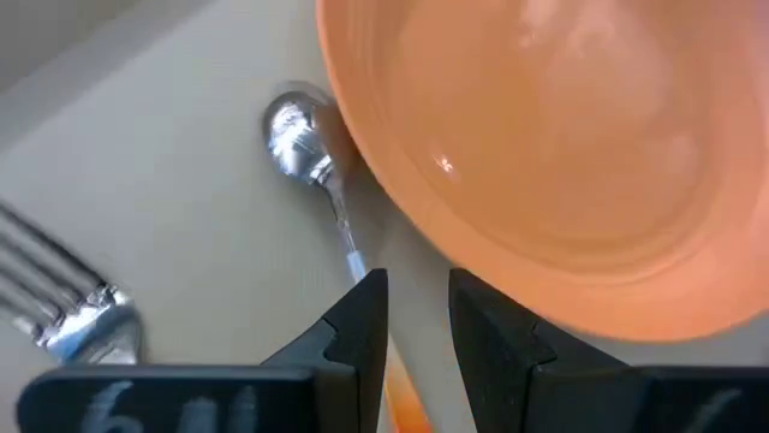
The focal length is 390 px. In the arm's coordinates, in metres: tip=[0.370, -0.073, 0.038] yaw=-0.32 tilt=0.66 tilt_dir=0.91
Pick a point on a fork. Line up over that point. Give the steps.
Fork: at (70, 310)
Going straight down, the gripper lands at: (385, 298)
Gap right in the image ≈ -0.106 m
Gap up in the image ≈ -0.006 m
Image right, in the arm's axes = (cos(yaw), sin(yaw)) = (cos(-0.32), sin(-0.32)) = (0.949, -0.315)
Image up, in the arm's axes = (-sin(yaw), cos(yaw)) = (0.315, 0.949)
Move = gap right · image right + gap up · image up = -0.106 · (0.949, -0.315) + (-0.006) · (0.315, 0.949) = (-0.102, 0.028) m
New position = tip + move = (0.370, -0.073) + (-0.102, 0.028) = (0.268, -0.045) m
Distance to move = √((-0.102)² + 0.028²) = 0.106 m
Lined up before moving (within 0.02 m)? 0.106 ≥ 0.02, so no
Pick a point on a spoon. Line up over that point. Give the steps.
Spoon: at (308, 140)
Going straight down, the gripper lands at: (385, 298)
Gap right in the image ≈ -0.033 m
Gap up in the image ≈ 0.056 m
Image right, in the arm's axes = (cos(yaw), sin(yaw)) = (cos(-0.32), sin(-0.32)) = (0.949, -0.315)
Image up, in the arm's axes = (-sin(yaw), cos(yaw)) = (0.315, 0.949)
Move = gap right · image right + gap up · image up = -0.033 · (0.949, -0.315) + 0.056 · (0.315, 0.949) = (-0.014, 0.064) m
New position = tip + move = (0.370, -0.073) + (-0.014, 0.064) = (0.356, -0.009) m
Distance to move = √((-0.014)² + 0.064²) = 0.066 m
Lined up before moving (within 0.02 m)? 0.066 ≥ 0.02, so no
